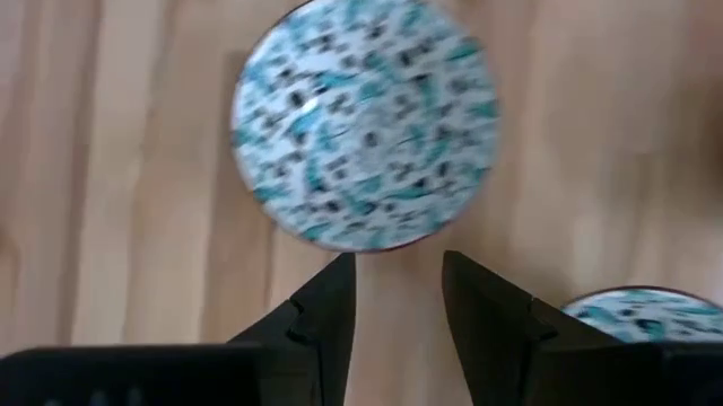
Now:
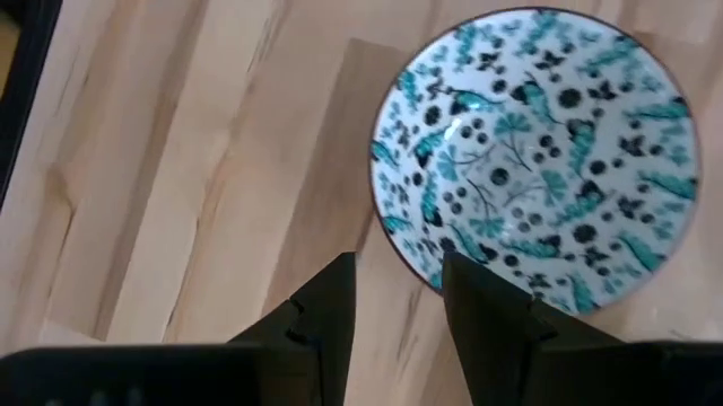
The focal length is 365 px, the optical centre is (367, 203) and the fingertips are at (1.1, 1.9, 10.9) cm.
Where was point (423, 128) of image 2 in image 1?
[291, 112]
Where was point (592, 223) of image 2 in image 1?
[446, 159]
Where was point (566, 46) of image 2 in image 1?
[381, 15]
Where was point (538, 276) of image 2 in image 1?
[407, 214]
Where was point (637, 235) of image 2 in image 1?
[471, 157]
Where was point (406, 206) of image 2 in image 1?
[282, 179]
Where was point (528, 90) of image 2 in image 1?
[371, 60]
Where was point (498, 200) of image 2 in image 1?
[375, 159]
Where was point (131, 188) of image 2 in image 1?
[65, 226]
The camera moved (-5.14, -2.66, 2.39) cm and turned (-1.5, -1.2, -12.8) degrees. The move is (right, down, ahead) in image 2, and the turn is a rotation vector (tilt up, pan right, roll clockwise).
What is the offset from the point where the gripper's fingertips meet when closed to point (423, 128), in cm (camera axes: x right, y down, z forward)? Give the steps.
Match in image 1: (291, 112)
Lens distortion: small
With the camera's turn undone = (291, 112) rotated by (1.5, 1.2, 12.8) degrees = (322, 88)
Disparity in x = 322 - 423 = -101 px
Pixels from centre = 322 - 367 = -45 px
Depth = (focal length * move right - pixels from centre * move ahead) / disparity = (365 * (-5.14) - (-45) * 2.39) / (-101) = (-1876.1 - (-107.55)) / (-101) = -1768.55 / (-101) = 17.5 cm
Right of the camera = (x - centre x) * depth / focal length = (423 - 367) * 17.5 / 365 = 2.7 cm
Down from the camera = (y - centre y) * depth / focal length = (128 - 203) * 17.5 / 365 = -3.6 cm
Offset = (right, down, depth) - fingertips = (2.7, -3.6, 17.5) - (1.1, 1.9, 10.9) = (1.6, -5.5, 6.6) cm
Between the fingers? no
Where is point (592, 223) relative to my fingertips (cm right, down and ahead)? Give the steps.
Match in image 1: (446, 159)
Lens distortion: small
With the camera's turn undone = (446, 159) rotated by (1.5, 1.2, 12.8) degrees = (463, 169)
Disparity in x = 463 - 592 = -129 px
Pixels from centre = 463 - 367 = 96 px
Depth = (focal length * move right - pixels from centre * move ahead) / disparity = (365 * (-5.14) - 96 * 2.39) / (-129) = (-1876.1 - 229.44) / (-129) = -2105.54 / (-129) = 16.3 cm
Right of the camera = (x - centre x) * depth / focal length = (592 - 367) * 16.3 / 365 = 10.0 cm
Down from the camera = (y - centre y) * depth / focal length = (223 - 203) * 16.3 / 365 = 0.9 cm
Offset = (right, down, depth) - fingertips = (10.0, 0.9, 16.3) - (1.1, 1.9, 10.9) = (8.9, -1.0, 5.4) cm
Between the fingers? no
